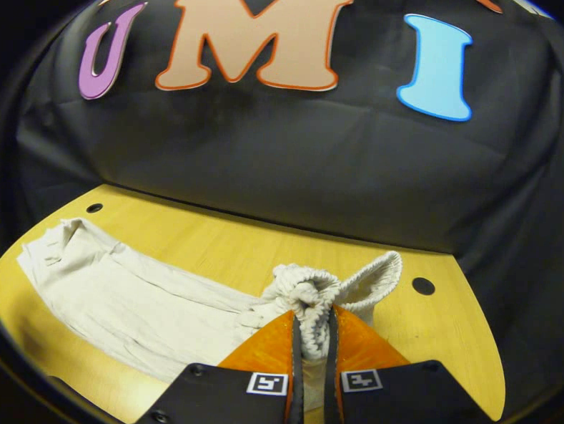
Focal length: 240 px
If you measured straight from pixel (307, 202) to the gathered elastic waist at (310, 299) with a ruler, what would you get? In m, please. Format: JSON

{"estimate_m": 0.477}

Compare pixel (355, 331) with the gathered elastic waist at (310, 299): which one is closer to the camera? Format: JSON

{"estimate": "pixel (355, 331)"}

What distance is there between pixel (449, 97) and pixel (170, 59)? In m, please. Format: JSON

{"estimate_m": 0.643}

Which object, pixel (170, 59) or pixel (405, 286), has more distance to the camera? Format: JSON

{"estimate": "pixel (405, 286)"}

